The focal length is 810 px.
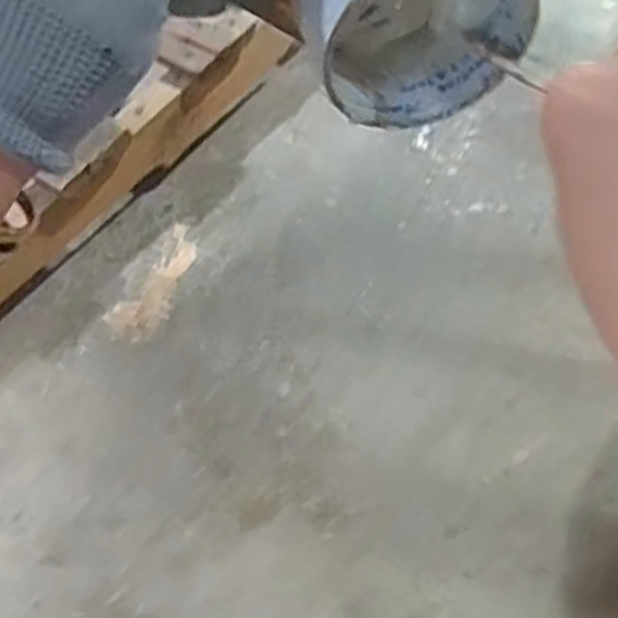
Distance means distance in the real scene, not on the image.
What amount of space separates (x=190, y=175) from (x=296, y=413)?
12.72 inches

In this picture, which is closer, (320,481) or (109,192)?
(320,481)

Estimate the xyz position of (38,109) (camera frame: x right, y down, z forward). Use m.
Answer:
(-0.073, -0.054, 0.226)

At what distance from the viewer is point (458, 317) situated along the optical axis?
0.75 m

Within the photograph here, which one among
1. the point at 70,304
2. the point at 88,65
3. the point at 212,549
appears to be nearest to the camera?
the point at 88,65

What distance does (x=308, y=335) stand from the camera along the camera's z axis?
76.8 cm

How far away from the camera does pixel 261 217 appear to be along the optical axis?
86.1 centimetres

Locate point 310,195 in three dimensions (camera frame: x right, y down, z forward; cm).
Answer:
(0.2, -12.2, 87.3)

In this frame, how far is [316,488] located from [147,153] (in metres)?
0.39

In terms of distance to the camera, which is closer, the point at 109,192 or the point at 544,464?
the point at 544,464

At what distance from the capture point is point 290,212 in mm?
862

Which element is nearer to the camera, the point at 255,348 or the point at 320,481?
the point at 320,481

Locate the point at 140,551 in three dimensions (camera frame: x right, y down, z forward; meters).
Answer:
(-0.136, 0.197, 0.676)

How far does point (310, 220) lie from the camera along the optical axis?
33.64 inches

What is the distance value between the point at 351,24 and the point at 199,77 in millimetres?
556

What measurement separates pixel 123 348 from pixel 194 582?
0.24 m

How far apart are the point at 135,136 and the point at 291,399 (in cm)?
31.1

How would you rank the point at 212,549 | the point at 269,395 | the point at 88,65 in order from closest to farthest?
1. the point at 88,65
2. the point at 212,549
3. the point at 269,395

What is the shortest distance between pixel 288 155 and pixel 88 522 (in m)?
0.44

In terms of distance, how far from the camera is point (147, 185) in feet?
2.90

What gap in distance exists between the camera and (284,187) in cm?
88.2

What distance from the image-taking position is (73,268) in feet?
2.81

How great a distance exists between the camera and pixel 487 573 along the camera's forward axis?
24.76 inches
